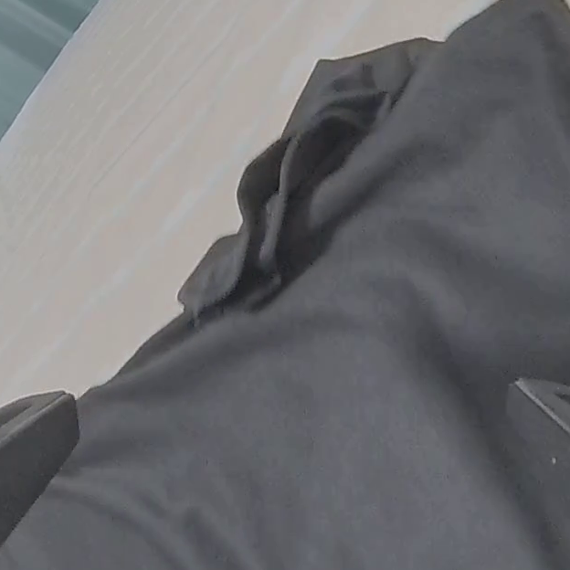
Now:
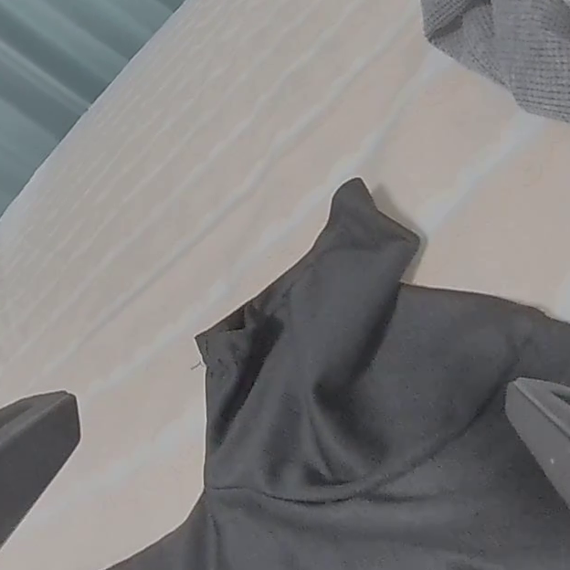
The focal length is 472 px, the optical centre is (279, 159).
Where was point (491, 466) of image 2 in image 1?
[393, 123]
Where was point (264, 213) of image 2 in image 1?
[236, 48]
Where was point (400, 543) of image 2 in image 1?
[335, 192]
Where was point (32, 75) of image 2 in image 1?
[16, 11]
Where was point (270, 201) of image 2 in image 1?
[241, 39]
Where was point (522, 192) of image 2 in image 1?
out of view
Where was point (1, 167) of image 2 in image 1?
out of view
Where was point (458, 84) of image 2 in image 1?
out of view
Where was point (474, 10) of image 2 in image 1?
out of view
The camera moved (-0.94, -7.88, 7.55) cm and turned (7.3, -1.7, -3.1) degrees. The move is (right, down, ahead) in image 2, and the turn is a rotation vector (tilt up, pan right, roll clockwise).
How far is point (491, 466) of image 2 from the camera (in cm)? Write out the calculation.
Match in image 1: (393, 123)
Lens distortion: too large to triangulate
Depth by eye ≈ 11.8 cm
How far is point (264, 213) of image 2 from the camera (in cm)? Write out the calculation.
Match in image 1: (236, 48)
Lens distortion: small
Corrected for the turn = (236, 48) rotated by (-7.3, 1.7, 3.1) degrees = (255, 108)
Parallax in y = 108 − 213 = -105 px
Pixels from centre = 108 − 159 = -51 px
Depth = (focal length × move down − pixels from centre × move ahead) / parallax = (472 × (-7.88) − (-51) × 7.55) / (-105) = (-3719.36 − (-385.05)) / (-105) = -3334.31 / (-105) = 31.8 cm
